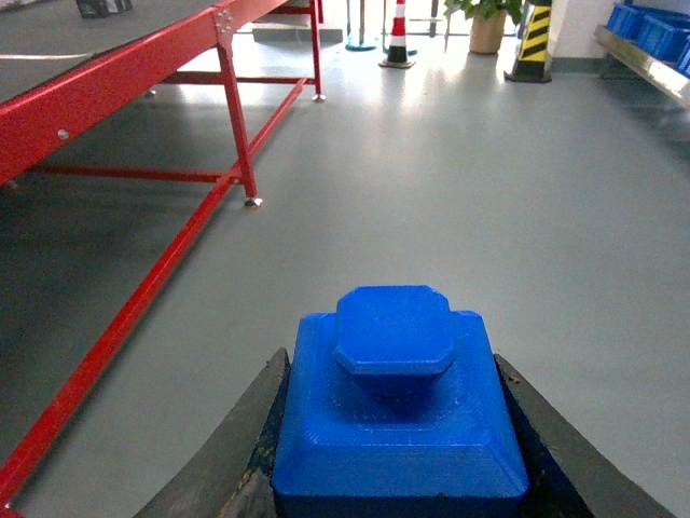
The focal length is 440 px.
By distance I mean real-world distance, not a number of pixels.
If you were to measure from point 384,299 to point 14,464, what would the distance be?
1191 millimetres

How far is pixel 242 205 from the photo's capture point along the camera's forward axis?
2.00m

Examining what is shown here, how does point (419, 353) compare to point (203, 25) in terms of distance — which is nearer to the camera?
point (419, 353)

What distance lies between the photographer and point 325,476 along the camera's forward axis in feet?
0.23

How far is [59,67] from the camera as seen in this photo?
0.91 metres

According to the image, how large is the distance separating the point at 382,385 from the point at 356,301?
0.057ft

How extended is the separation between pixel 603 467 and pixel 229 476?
0.06 m

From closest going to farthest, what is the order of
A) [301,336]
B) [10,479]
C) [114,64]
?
[301,336] < [10,479] < [114,64]

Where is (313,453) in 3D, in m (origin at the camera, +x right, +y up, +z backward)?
(-0.007, -0.029, -0.069)

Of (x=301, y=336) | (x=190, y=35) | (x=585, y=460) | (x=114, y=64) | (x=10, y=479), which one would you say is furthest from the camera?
(x=190, y=35)

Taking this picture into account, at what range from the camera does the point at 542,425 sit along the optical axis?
0.07m

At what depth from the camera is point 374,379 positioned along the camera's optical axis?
6.8cm

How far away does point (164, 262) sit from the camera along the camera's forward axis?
56.35 inches

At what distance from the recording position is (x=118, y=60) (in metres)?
1.00

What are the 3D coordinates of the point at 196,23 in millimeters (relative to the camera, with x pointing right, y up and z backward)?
(-494, 756, -1322)

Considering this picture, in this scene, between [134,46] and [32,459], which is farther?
[134,46]

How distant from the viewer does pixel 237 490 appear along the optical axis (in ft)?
0.20

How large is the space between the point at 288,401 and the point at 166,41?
1361 millimetres

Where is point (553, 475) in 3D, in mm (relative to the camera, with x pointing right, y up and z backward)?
(30, -31, -65)

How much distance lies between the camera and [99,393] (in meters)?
1.23

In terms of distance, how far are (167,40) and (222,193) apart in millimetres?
714

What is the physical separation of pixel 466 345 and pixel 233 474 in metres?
0.05
